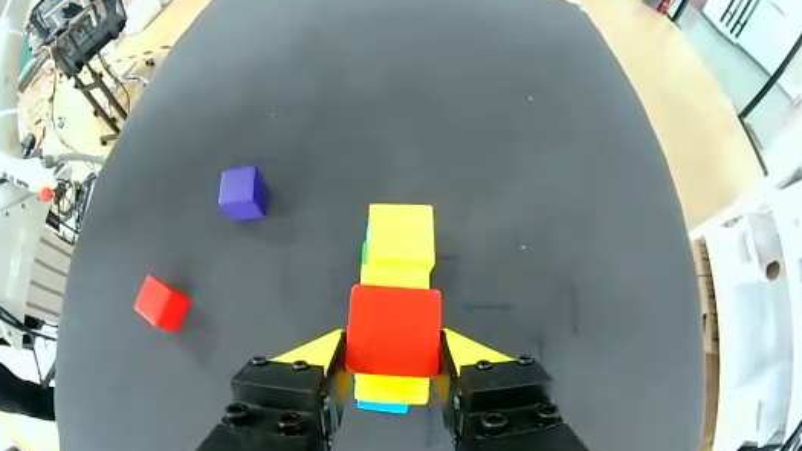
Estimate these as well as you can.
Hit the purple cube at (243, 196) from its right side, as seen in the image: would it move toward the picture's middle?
no

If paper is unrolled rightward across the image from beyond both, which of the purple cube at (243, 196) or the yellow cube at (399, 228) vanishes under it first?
the purple cube

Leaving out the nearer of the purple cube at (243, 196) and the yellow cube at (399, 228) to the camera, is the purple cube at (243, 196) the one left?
yes

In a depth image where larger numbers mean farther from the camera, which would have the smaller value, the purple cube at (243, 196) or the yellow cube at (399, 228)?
the yellow cube

